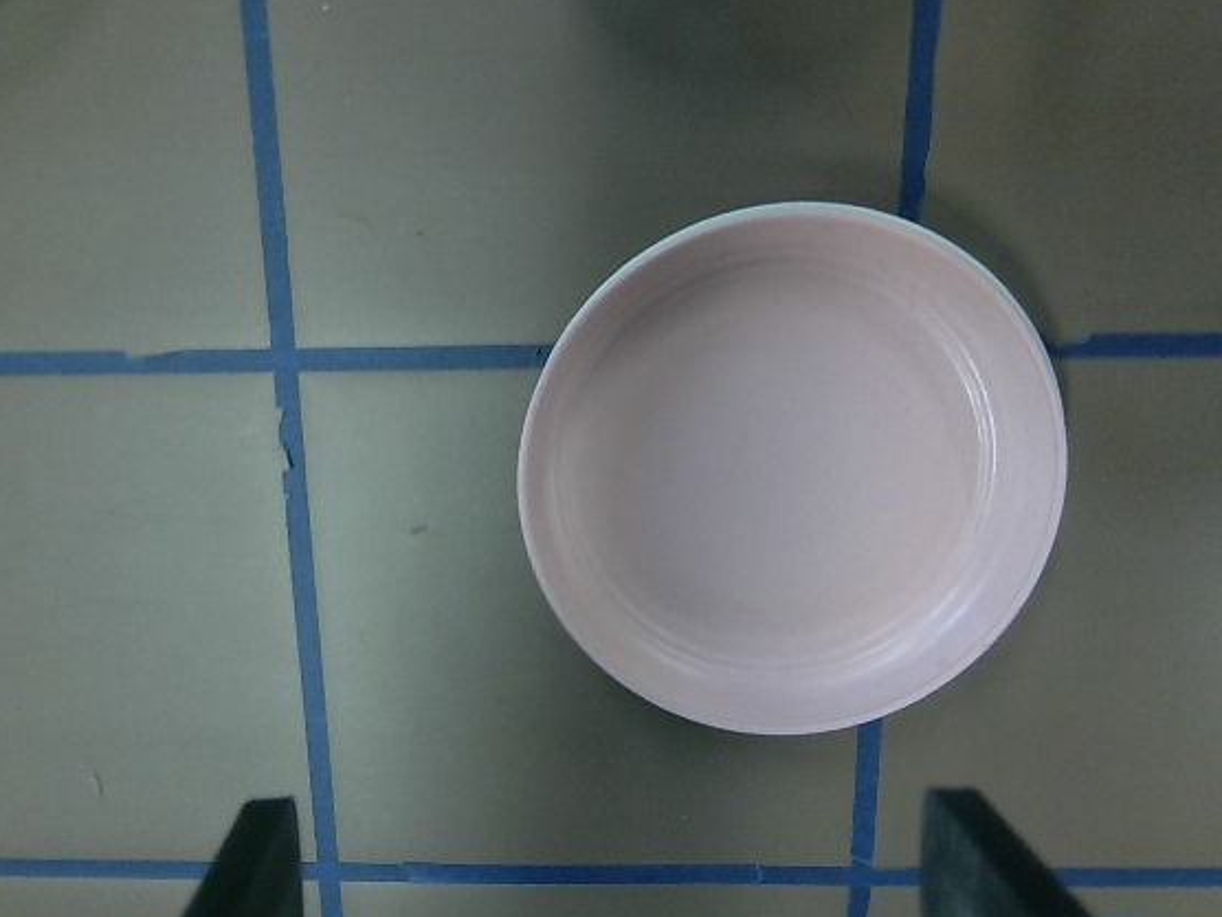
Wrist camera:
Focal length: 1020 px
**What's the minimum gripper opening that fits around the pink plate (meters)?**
0.199 metres.

